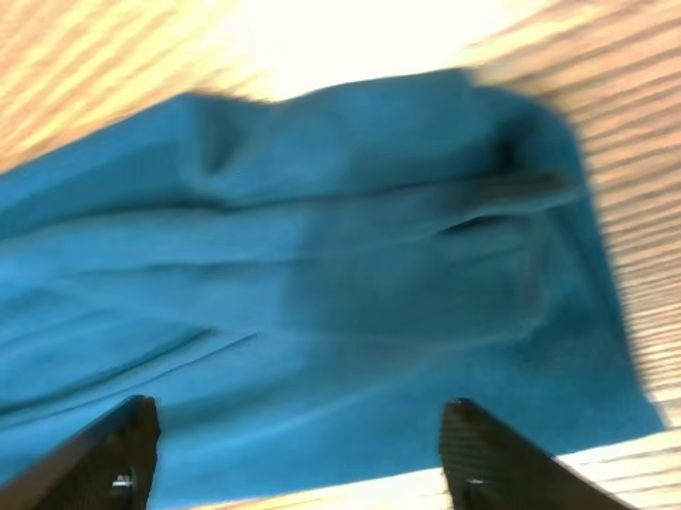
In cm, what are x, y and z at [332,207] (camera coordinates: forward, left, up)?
(17.3, 0.3, 1.8)

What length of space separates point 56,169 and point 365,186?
152mm

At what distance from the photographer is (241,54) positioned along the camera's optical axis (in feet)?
0.59

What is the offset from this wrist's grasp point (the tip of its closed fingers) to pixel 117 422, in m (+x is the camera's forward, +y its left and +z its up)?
(-0.020, 0.029, 0.006)

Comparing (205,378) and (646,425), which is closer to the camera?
(646,425)

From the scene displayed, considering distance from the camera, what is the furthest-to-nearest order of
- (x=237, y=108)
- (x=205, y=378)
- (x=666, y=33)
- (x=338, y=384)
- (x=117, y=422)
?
1. (x=205, y=378)
2. (x=338, y=384)
3. (x=237, y=108)
4. (x=666, y=33)
5. (x=117, y=422)

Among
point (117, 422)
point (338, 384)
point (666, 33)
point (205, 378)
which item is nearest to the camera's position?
point (117, 422)

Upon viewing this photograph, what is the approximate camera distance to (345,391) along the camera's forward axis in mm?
210

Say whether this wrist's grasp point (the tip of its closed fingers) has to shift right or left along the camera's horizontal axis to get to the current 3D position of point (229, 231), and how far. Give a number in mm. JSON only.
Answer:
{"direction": "left", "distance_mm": 36}

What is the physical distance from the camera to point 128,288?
0.664 feet

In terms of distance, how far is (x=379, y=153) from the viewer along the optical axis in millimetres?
167

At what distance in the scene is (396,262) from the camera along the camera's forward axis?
0.18 meters

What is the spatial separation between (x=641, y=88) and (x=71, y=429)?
0.33 meters

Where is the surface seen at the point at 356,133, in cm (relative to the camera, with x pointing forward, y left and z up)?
(16.5, -0.5, 4.3)

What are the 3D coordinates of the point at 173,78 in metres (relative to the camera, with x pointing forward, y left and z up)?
(0.190, 0.071, 0.075)

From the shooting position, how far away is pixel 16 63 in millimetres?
200

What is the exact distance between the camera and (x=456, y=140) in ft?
0.54

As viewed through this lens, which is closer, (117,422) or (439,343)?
(117,422)

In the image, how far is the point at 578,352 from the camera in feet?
0.62

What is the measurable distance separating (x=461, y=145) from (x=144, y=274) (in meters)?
0.14

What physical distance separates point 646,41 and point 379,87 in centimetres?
8.6

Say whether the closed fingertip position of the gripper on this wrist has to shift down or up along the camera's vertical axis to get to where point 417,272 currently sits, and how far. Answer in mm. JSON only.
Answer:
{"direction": "up", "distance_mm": 28}

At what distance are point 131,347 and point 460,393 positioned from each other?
16.8cm

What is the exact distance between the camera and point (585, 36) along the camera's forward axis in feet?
0.52

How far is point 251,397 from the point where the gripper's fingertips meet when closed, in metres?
0.14

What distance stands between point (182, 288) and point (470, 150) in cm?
12.9
